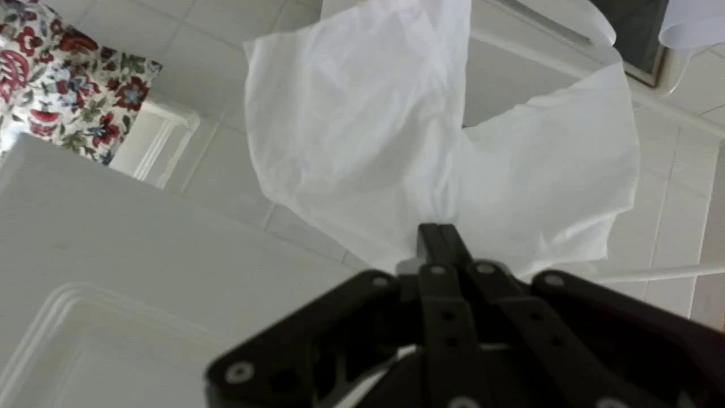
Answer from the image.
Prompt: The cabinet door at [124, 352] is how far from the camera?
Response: 8.6 in

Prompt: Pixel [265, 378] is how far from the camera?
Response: 3.3 in

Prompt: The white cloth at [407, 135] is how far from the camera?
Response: 6.6 in

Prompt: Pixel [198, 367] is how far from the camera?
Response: 8.9 in

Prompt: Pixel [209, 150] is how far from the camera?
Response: 22.3 in

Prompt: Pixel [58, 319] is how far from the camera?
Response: 8.4 in

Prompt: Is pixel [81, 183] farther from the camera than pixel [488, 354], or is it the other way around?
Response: pixel [81, 183]

